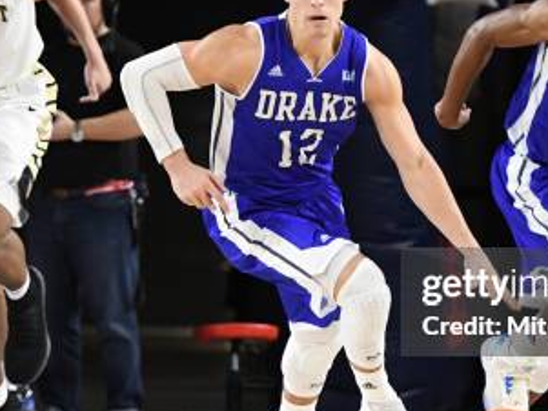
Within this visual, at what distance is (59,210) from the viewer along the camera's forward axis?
647 inches

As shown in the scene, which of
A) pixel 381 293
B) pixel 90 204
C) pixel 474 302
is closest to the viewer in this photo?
pixel 381 293

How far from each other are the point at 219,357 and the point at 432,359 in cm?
1163

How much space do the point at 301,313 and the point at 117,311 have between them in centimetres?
455

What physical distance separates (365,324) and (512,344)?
208cm

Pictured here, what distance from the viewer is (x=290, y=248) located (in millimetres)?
11782

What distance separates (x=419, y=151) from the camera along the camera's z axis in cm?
1193

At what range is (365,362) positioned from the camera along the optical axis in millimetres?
11799

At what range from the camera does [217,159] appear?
482 inches

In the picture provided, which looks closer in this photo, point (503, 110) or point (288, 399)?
point (288, 399)

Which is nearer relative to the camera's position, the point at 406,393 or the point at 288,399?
the point at 288,399

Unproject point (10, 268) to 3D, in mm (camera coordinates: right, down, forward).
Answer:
(-878, 209, 12547)

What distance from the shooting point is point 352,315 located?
11525 millimetres

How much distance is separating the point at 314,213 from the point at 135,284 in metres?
4.87

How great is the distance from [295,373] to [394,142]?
0.81m

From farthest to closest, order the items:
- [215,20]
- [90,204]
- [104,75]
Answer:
[215,20], [90,204], [104,75]

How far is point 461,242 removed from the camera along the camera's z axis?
1172 cm

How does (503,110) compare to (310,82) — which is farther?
(503,110)

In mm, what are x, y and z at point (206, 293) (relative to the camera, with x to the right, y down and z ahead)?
(-706, 926, 39545)

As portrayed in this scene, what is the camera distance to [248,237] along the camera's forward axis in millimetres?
12010

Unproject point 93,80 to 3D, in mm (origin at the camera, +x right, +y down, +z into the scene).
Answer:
(-657, -455, 13744)

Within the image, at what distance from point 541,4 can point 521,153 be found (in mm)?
774

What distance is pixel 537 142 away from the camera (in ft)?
46.2
